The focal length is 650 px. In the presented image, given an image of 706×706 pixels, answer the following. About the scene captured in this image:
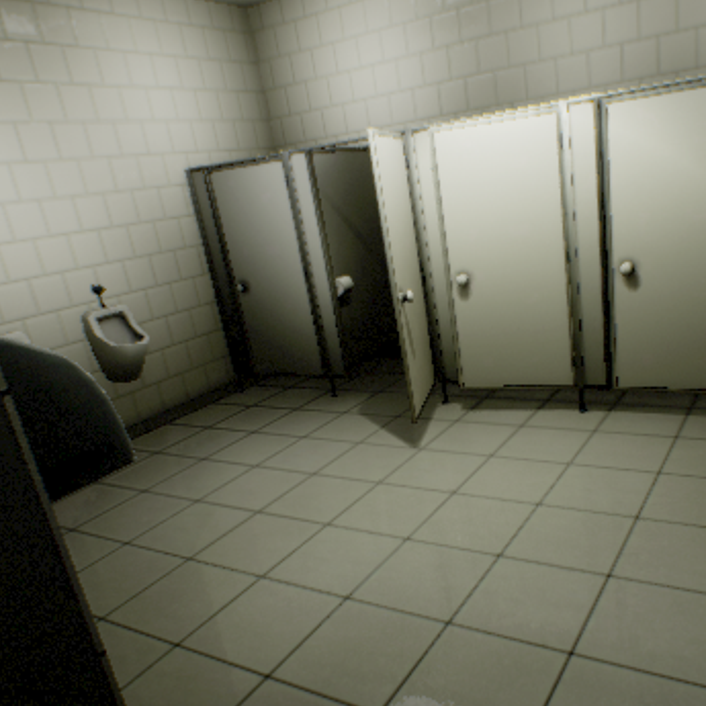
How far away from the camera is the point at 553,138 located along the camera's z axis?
156 inches

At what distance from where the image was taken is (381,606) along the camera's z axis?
8.75 feet

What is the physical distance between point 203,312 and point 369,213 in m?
1.71

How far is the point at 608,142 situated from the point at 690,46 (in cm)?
134

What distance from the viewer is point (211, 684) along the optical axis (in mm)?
2419

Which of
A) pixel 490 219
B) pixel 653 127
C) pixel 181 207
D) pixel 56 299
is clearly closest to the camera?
pixel 653 127

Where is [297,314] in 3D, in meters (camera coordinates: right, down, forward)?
(-0.42, -0.30, 5.62)

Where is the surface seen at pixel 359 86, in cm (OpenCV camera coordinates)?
(10, -231, 604)

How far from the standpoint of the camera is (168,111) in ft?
19.1

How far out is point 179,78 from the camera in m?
5.90

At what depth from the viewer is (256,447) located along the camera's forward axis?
480cm

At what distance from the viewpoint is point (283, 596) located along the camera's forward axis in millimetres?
2885

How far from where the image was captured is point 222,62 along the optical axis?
20.6ft

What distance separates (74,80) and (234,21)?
6.01 ft

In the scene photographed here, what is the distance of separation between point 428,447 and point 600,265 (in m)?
1.59

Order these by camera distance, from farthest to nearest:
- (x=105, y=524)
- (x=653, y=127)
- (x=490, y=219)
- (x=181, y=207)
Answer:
(x=181, y=207) → (x=490, y=219) → (x=105, y=524) → (x=653, y=127)

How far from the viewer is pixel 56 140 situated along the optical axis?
507 centimetres

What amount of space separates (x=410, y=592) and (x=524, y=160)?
2.73 metres

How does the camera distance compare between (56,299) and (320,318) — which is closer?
(56,299)

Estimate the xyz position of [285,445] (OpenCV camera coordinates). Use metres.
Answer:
(-0.46, 0.68, 4.74)

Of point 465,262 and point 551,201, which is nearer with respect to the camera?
point 551,201

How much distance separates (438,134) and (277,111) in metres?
2.82

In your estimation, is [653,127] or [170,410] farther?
[170,410]
